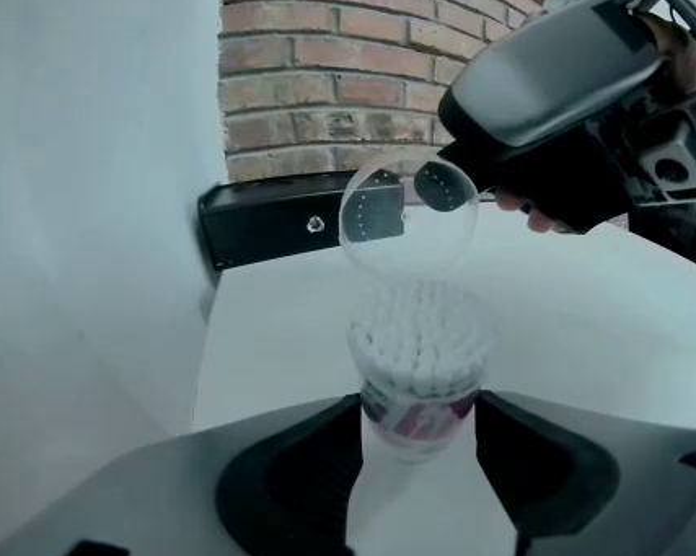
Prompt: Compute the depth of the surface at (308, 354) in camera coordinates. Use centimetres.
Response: 17.3 cm.

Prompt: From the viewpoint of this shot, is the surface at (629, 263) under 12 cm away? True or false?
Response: False

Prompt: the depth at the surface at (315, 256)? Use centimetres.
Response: 29.6 cm.

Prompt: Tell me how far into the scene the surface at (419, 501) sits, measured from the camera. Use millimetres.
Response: The surface at (419, 501) sits about 87 mm away.

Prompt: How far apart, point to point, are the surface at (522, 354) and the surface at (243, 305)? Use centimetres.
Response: They're about 23.6 cm apart.

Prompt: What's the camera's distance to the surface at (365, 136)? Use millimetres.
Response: Its depth is about 387 mm.

